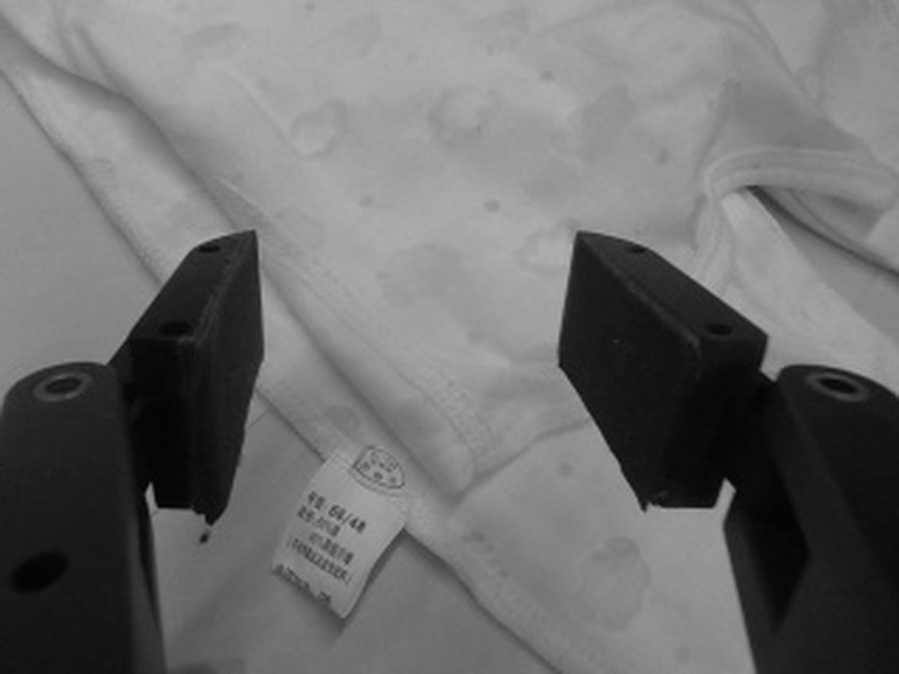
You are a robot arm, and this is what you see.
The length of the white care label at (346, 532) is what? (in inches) 1.3 inches
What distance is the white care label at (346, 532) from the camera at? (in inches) 4.9 inches
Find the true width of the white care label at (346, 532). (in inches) 0.8 inches
